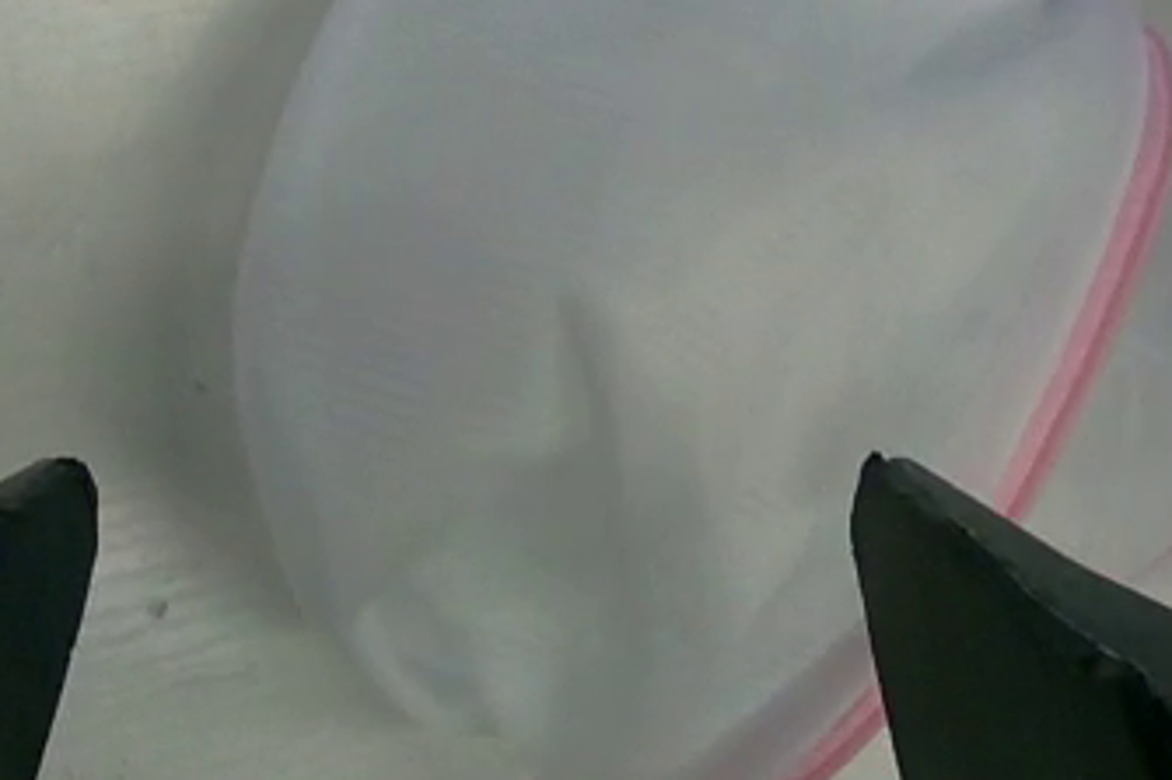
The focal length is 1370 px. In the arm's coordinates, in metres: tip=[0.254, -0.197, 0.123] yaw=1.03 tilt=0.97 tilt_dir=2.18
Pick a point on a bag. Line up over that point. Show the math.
Bag: at (690, 187)
Where the gripper would land: (192, 387)
Offset right in the picture: about 0.054 m
Offset up in the picture: about 0.035 m
Picture right, in the arm's axes = (cos(yaw), sin(yaw)) = (cos(1.03), sin(1.03)) = (0.515, 0.857)
Picture up, in the arm's axes = (-sin(yaw), cos(yaw)) = (-0.857, 0.515)
Move = offset right * picture right + offset up * picture up = 0.054 * (0.515, 0.857) + 0.035 * (-0.857, 0.515) = (-0.002, 0.064) m
Target = tip + move = (0.254, -0.197) + (-0.002, 0.064) = (0.252, -0.133) m
Distance to move = sqrt((-0.002)^2 + 0.064^2) = 0.064 m
Already lined up (within 0.02 m)? 0.064 >= 0.02, so no
